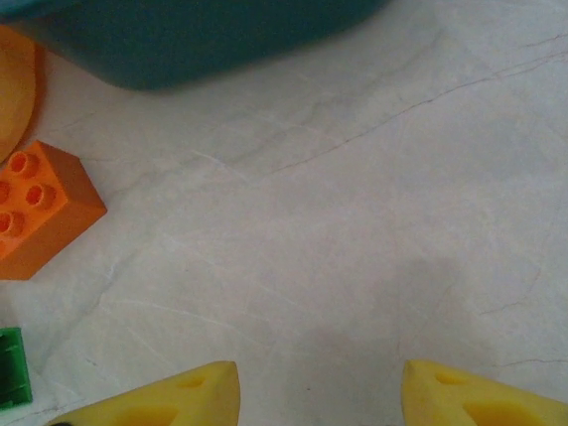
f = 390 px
- Taking the gripper as zero, is the green brick at (16,398)'s sideways error toward the camera's left or right?
- Left.
- Printing this photo line by line beginning at the top, would the green brick at (16,398) start printing later than the orange brick at (52,202)?
- Yes.
- Does the right side of the frame lie nearer to the green brick at (16,398) than the left side does?
- No.
- As a diptych made by cutting this image in two, which panel omits the orange brick at (52,202), left or right?
- Right.
- In the unaltered camera image, is the orange brick at (52,202) to the right or left of the gripper?
- Left.
